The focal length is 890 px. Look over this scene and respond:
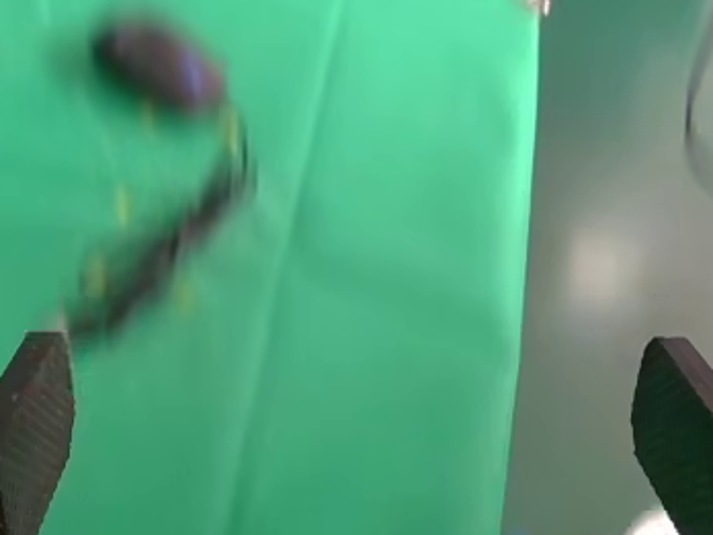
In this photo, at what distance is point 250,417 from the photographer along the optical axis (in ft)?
1.704

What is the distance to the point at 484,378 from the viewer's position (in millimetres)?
562

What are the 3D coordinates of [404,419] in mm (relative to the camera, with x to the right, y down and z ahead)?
(28, 92, 536)

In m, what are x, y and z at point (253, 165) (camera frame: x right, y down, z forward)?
(-0.074, -0.072, 0.634)

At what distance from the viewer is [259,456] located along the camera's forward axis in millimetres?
505

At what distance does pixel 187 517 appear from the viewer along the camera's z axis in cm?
47.8

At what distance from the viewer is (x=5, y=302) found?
1.749 ft

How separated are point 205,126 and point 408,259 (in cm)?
17.9

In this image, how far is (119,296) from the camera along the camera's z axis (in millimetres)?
551

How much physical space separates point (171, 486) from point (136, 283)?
0.453 feet

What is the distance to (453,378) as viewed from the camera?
559 mm

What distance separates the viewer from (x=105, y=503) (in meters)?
0.473

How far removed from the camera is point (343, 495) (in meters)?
0.501

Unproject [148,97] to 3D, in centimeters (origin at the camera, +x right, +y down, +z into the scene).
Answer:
(-15.4, -12.5, 65.5)
